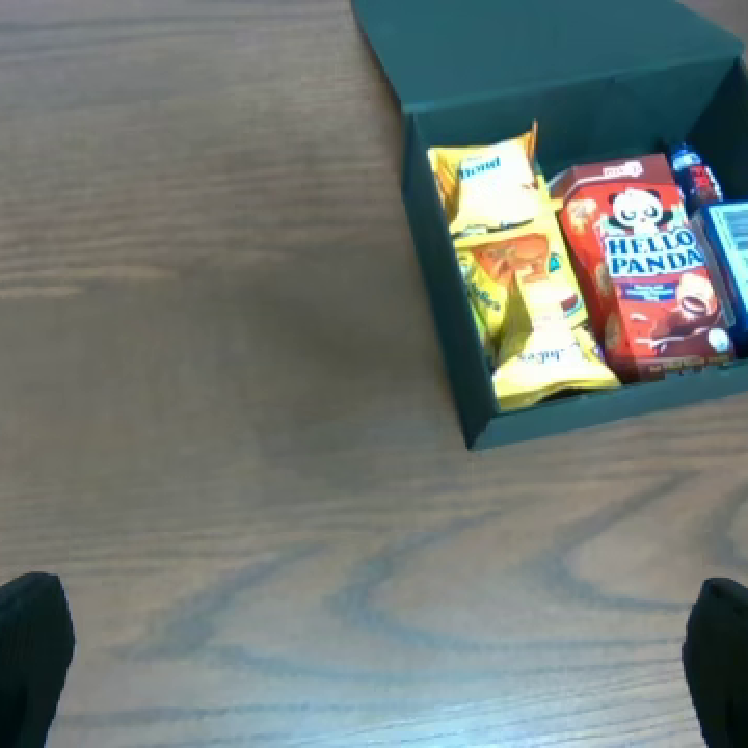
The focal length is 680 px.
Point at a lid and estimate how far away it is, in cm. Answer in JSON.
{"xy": [466, 50], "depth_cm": 40.9}
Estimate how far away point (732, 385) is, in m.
0.364
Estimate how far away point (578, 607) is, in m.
0.368
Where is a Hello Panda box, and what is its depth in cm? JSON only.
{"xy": [638, 256], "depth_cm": 37.4}
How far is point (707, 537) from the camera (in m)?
0.379
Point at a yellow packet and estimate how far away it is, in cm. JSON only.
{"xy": [489, 188], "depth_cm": 37.4}
